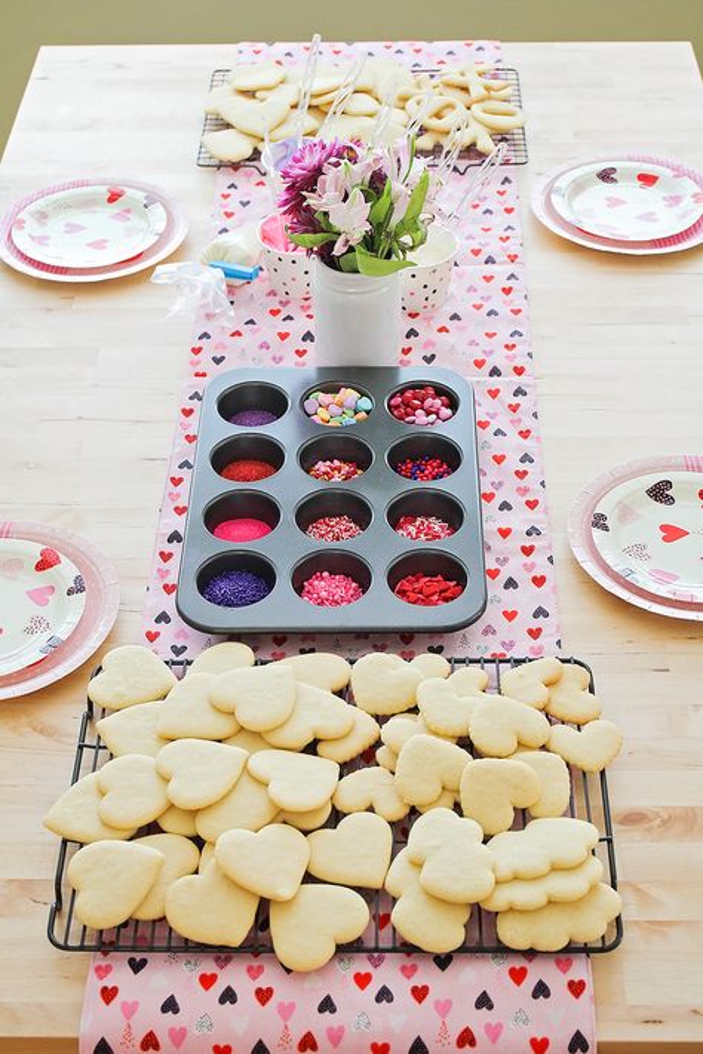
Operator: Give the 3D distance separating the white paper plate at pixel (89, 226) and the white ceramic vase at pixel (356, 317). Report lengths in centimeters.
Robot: Roughly 44.4 cm
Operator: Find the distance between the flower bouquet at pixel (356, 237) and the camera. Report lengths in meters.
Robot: Roughly 1.812 m
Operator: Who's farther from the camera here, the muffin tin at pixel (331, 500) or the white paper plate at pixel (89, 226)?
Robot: The white paper plate
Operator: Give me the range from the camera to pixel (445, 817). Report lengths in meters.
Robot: Roughly 1.535 m
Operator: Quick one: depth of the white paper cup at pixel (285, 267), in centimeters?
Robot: Roughly 207.8 cm
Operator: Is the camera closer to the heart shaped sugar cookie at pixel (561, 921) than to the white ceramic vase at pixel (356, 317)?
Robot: Yes
